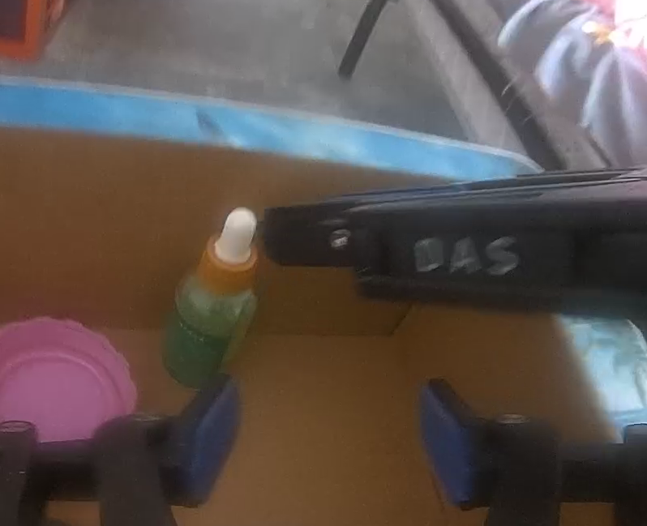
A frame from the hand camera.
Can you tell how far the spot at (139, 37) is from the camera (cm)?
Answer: 126.6 centimetres
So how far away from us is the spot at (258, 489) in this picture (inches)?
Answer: 9.6 inches
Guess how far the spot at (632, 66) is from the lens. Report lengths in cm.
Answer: 61.9 centimetres
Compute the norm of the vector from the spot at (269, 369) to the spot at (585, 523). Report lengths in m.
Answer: 0.162 metres
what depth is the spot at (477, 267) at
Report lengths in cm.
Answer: 10.3 centimetres
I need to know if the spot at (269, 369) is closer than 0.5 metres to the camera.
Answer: yes
